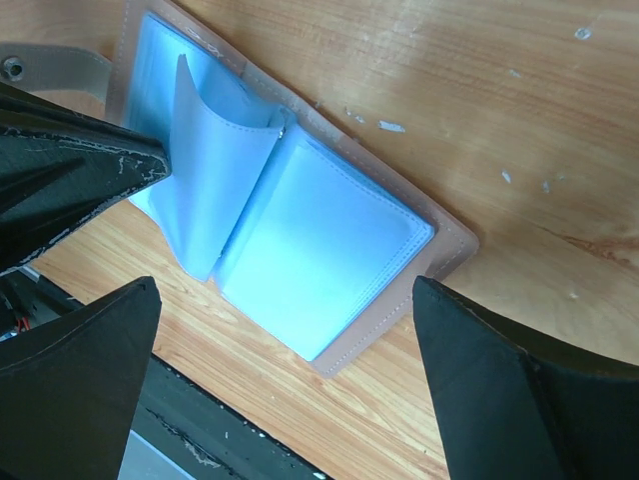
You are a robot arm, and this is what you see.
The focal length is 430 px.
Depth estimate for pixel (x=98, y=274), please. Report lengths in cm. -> 28
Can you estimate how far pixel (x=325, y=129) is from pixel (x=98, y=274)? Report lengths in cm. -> 21
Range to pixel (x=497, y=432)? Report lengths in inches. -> 4
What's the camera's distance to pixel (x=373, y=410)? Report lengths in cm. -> 21
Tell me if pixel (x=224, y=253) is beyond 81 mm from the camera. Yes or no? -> yes
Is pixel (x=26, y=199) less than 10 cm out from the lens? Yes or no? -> no
